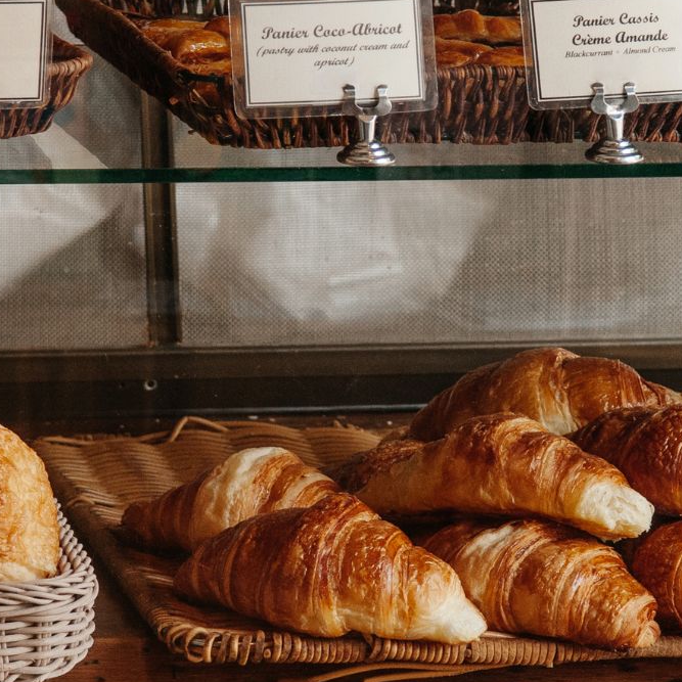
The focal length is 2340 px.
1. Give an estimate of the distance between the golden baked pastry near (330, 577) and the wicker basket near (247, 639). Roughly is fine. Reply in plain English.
Straight-line distance, the golden baked pastry near (330, 577) to the wicker basket near (247, 639): 49 millimetres.
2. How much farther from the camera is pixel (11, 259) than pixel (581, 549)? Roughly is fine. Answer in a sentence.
Behind pixel (581, 549), at a greater camera distance, sits pixel (11, 259), by 342 millimetres.
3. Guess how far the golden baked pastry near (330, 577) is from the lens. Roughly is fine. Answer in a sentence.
The camera depth at the golden baked pastry near (330, 577) is 1074 millimetres.
